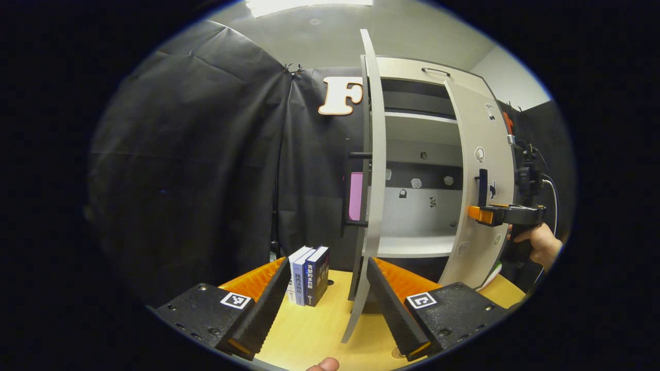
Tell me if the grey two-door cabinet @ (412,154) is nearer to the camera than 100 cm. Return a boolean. True
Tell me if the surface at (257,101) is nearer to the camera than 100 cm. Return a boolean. True
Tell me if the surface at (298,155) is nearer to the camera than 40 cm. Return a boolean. False
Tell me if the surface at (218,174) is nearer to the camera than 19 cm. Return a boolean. False
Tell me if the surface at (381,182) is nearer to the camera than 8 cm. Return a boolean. False
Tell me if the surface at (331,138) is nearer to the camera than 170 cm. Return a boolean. True
